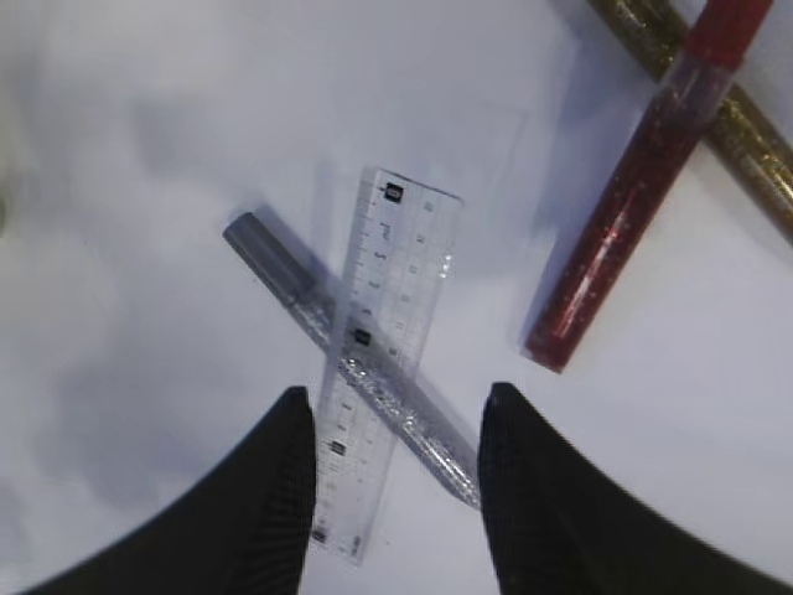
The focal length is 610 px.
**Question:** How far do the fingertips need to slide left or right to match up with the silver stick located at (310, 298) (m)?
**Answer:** Left 0.03m.

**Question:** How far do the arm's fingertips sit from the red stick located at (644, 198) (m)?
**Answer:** 0.09m.

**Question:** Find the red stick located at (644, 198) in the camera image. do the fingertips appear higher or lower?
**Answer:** Lower.

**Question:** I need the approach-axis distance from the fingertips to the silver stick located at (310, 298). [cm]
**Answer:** 8cm.

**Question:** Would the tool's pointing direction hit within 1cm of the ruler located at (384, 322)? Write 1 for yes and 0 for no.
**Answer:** 0

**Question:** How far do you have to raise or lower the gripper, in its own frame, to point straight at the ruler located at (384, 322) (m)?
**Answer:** Down 0.03m.

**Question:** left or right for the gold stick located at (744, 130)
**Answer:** Right.

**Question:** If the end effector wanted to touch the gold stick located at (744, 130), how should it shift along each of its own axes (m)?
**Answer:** Right 0.09m / up 0.04m / forward 0.05m.

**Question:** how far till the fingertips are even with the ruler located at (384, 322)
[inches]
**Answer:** 3in.

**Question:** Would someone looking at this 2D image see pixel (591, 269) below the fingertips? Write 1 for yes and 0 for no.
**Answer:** 0.

